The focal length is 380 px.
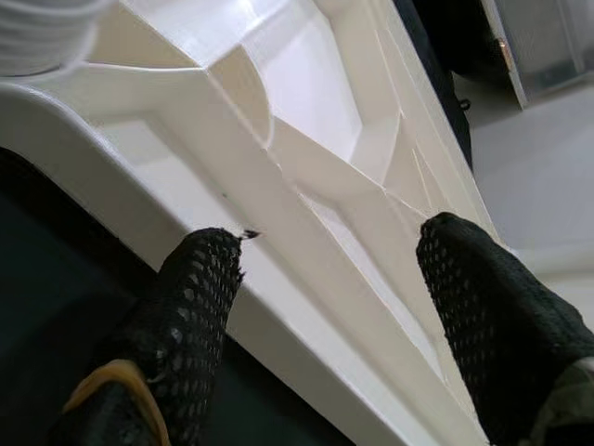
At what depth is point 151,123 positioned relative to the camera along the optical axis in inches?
5.49

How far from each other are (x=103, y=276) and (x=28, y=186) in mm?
32

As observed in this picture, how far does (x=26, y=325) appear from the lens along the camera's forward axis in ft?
0.31

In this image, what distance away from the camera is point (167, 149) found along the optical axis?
14.2 cm

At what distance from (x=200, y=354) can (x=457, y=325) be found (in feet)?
0.17

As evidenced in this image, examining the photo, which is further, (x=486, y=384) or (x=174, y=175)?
(x=174, y=175)

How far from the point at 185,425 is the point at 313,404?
0.10 metres

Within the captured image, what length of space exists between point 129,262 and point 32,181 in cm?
3.5

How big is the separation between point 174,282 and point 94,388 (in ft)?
0.07

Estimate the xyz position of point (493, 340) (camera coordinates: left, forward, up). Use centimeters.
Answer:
(-3.3, 6.3, -2.1)

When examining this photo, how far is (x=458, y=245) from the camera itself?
7.9 centimetres

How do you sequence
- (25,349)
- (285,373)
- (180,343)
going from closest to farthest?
(180,343) < (25,349) < (285,373)

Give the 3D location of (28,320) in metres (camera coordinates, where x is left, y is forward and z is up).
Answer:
(0.069, 0.095, -0.027)

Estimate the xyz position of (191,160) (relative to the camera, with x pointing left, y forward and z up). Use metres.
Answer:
(0.043, 0.150, 0.022)

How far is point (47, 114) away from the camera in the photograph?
85 millimetres

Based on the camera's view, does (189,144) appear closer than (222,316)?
No

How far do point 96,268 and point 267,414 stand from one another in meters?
0.08

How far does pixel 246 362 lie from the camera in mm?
142

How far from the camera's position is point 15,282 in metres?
0.10

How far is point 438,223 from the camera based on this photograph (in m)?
0.09

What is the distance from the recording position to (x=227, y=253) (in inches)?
3.58

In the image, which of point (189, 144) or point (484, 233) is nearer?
point (484, 233)

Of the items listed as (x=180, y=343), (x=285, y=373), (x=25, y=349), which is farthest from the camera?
(x=285, y=373)
